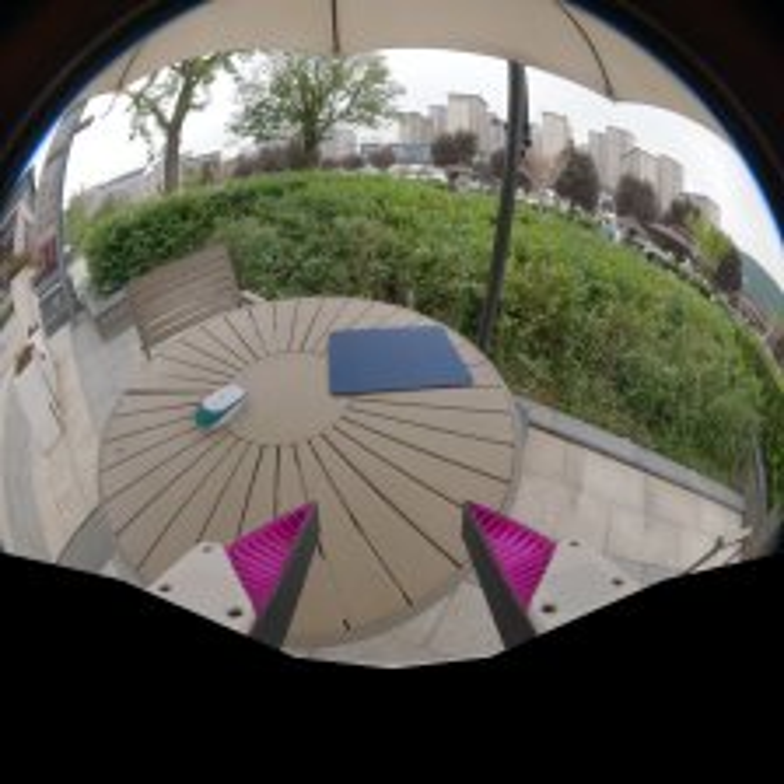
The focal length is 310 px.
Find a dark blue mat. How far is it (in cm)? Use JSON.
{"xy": [400, 358], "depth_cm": 57.5}
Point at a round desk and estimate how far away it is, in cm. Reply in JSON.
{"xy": [334, 474], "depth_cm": 37.8}
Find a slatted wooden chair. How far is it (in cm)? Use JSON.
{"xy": [183, 295], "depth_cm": 92.4}
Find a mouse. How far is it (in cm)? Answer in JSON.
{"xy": [222, 407], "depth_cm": 41.8}
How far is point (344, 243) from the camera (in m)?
1.987
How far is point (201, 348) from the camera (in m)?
0.582
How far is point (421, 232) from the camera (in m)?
1.740
